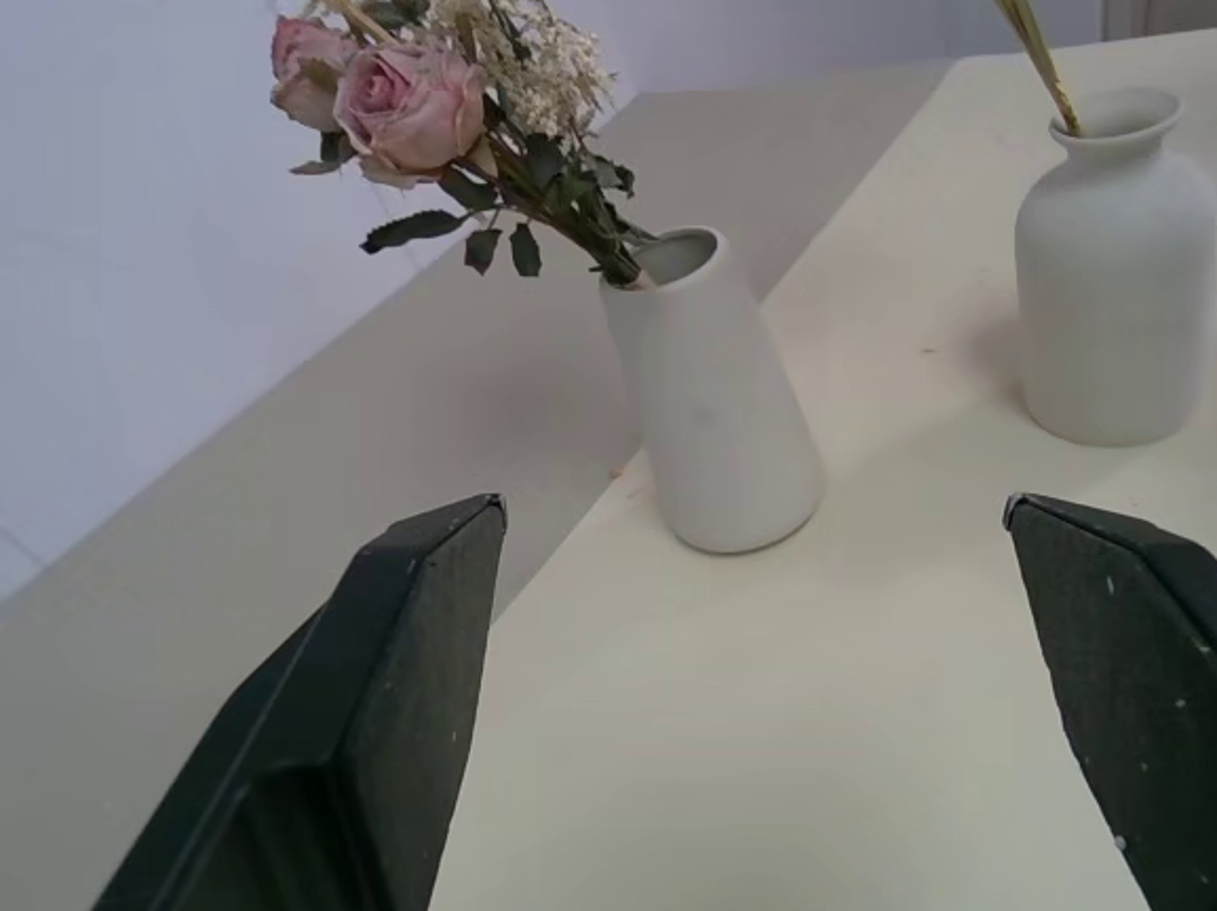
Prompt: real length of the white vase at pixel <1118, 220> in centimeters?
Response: Roughly 14.9 cm

